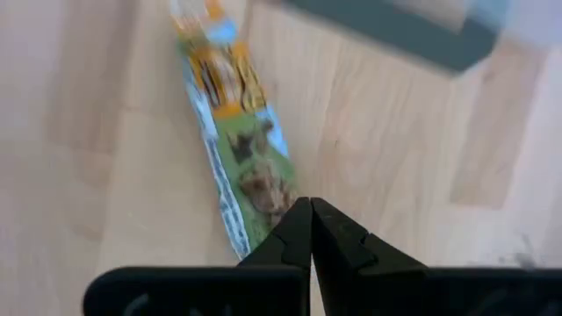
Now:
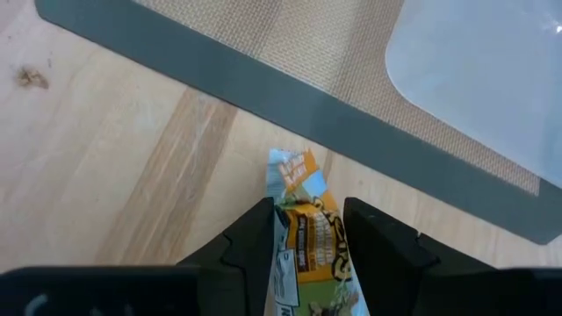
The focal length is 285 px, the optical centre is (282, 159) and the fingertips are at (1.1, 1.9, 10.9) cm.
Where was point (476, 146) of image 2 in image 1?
out of view
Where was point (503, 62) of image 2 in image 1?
out of view
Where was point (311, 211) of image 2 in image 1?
[211, 57]
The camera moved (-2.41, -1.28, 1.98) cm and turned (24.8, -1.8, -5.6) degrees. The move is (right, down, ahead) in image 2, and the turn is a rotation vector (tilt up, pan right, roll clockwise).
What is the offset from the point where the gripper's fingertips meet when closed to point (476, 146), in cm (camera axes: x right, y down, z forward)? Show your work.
Same point in image 1: out of view, so can't triangulate
Depth by eye ≈ 15.1 cm
Right of the camera = (x − centre x) × depth ÷ focal length = (476 − 282) × 15.1 ÷ 285 = 10.3 cm
Down from the camera = (y − centre y) × depth ÷ focal length = (146 − 159) × 15.1 ÷ 285 = -0.7 cm
From the fingertips = (right, down, depth) − fingertips = (10.3, -0.7, 15.1) − (1.1, 1.9, 10.9) = (9.2, -2.6, 4.2) cm
Between the fingers? no
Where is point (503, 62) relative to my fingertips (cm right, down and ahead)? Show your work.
Same point in image 1: out of view, so can't triangulate
Depth by eye ≈ 17.2 cm
Right of the camera ≈ 13.5 cm
Down from the camera ≈ -5.9 cm
From the fingertips = (right, down, depth) − fingertips = (13.5, -5.9, 17.2) − (1.1, 1.9, 10.9) = (12.4, -7.8, 6.3) cm
Between the fingers? no
